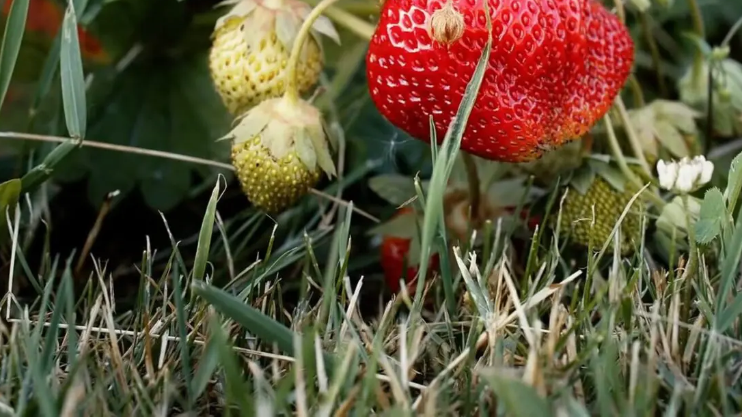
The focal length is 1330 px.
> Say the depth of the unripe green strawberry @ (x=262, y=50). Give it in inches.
approx. 9.3 in
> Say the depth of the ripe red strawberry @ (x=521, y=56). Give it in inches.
approx. 9.0 in
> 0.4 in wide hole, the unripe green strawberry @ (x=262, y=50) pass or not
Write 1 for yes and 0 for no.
0
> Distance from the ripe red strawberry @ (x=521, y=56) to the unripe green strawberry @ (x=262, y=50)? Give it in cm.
approx. 4.6 cm
